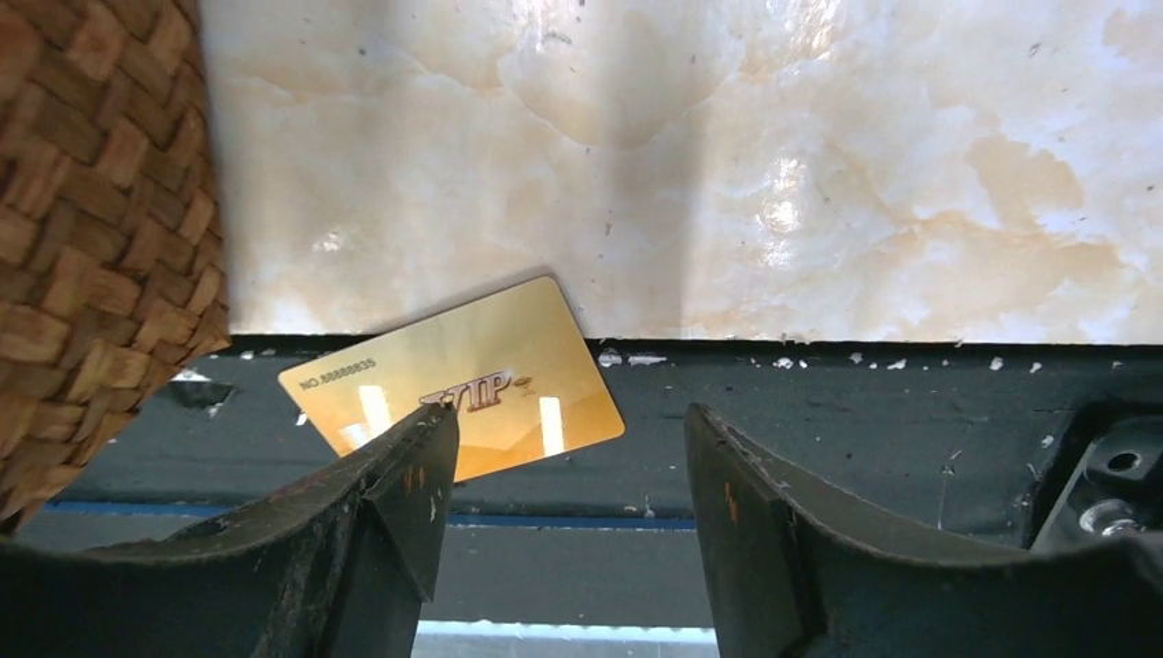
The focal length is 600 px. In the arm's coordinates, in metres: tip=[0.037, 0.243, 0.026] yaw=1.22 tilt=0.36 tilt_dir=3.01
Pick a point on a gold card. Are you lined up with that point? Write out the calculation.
Gold card: at (472, 372)
Going straight down, the gripper lands at: (571, 380)
Error right in the image ≈ -0.027 m
Error up in the image ≈ 0.002 m
Image right, in the arm's axes = (cos(yaw), sin(yaw)) = (cos(1.22), sin(1.22)) = (0.344, 0.939)
Image up, in the arm's axes = (-sin(yaw), cos(yaw)) = (-0.939, 0.344)
Move = error right × image right + error up × image up = -0.027 × (0.344, 0.939) + 0.002 × (-0.939, 0.344) = (-0.011, -0.025) m
Target = tip + move = (0.037, 0.243) + (-0.011, -0.025) = (0.026, 0.218) m
Length of the move = √((-0.011)² + (-0.025)²) = 0.027 m
Lined up (within 0.02 m)? 0.027 ≥ 0.02, so no
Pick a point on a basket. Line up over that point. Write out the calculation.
Basket: at (96, 233)
Going straight down, the gripper lands at: (571, 380)
Error right in the image ≈ -0.080 m
Error up in the image ≈ 0.055 m
Image right, in the arm's axes = (cos(yaw), sin(yaw)) = (cos(1.22), sin(1.22)) = (0.344, 0.939)
Image up, in the arm's axes = (-sin(yaw), cos(yaw)) = (-0.939, 0.344)
Move = error right × image right + error up × image up = -0.080 × (0.344, 0.939) + 0.055 × (-0.939, 0.344) = (-0.079, -0.056) m
Target = tip + move = (0.037, 0.243) + (-0.079, -0.056) = (-0.042, 0.187) m
Length of the move = √((-0.079)² + (-0.056)²) = 0.097 m
Already lined up (within 0.02 m)? 0.097 ≥ 0.02, so no
